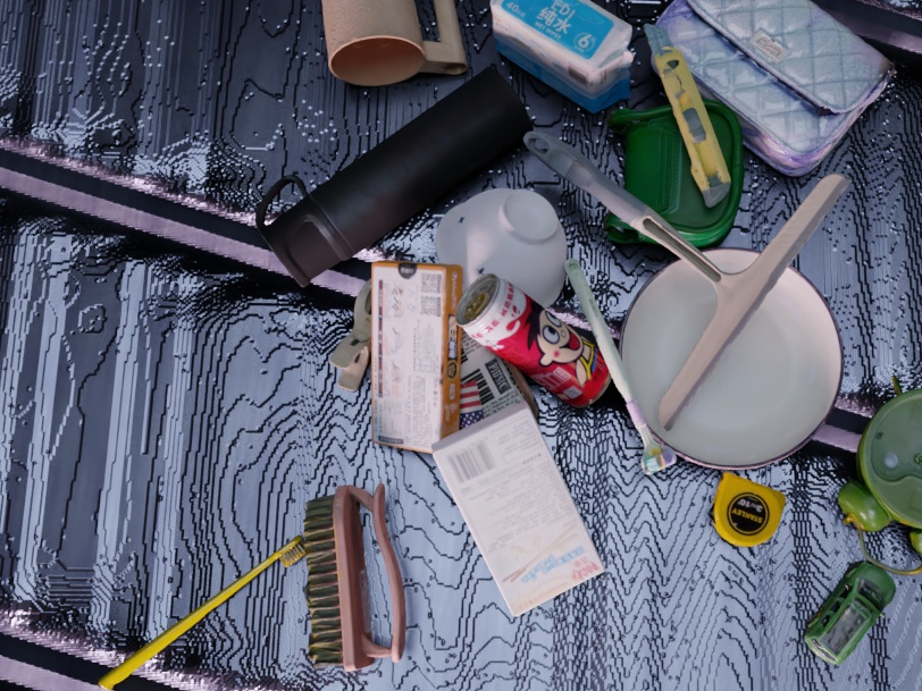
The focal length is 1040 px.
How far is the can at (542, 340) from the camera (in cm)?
84.6
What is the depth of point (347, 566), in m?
0.802
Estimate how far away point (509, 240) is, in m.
0.833
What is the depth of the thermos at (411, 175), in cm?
89.5
